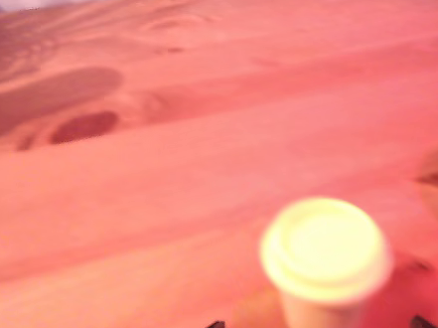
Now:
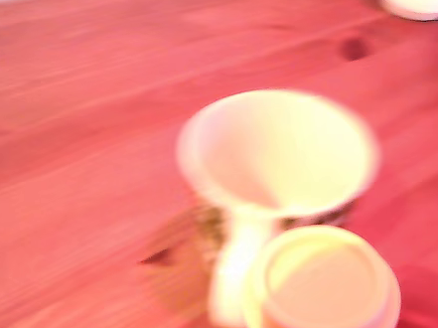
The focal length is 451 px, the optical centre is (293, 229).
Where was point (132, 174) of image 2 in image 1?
[397, 105]
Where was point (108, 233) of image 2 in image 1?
[377, 150]
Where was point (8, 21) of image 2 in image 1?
out of view
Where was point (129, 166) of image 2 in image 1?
[393, 99]
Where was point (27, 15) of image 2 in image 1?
out of view
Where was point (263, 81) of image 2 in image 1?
out of view
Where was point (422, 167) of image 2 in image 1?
out of view
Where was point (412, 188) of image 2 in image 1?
out of view
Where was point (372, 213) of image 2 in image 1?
out of view
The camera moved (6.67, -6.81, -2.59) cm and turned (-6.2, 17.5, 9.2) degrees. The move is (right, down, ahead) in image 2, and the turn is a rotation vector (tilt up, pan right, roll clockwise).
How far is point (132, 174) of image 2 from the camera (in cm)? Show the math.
In image 1: (397, 105)
Lens distortion: small
Without the rotation = (397, 105) rotated by (6.2, -17.5, -9.2) degrees = (234, 49)
Parallax in y = 49 − 174 = -125 px
Pixels from centre = 49 − 229 = -180 px
Depth = (focal length × move down − pixels from centre × move ahead) / parallax = (451 × (-6.81) − (-180) × (-2.59)) / (-125) = (-3071.31 − 466.2) / (-125) = -3537.51 / (-125) = 28.3 cm
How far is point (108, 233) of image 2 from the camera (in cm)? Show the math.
In image 1: (377, 150)
Lens distortion: small
Without the rotation = (377, 150) rotated by (6.2, -17.5, -9.2) degrees = (221, 97)
Parallax in y = 97 − 233 = -136 px
Pixels from centre = 97 − 229 = -132 px
Depth = (focal length × move down − pixels from centre × move ahead) / parallax = (451 × (-6.81) − (-132) × (-2.59)) / (-136) = (-3071.31 − 341.88) / (-136) = -3413.19 / (-136) = 25.1 cm
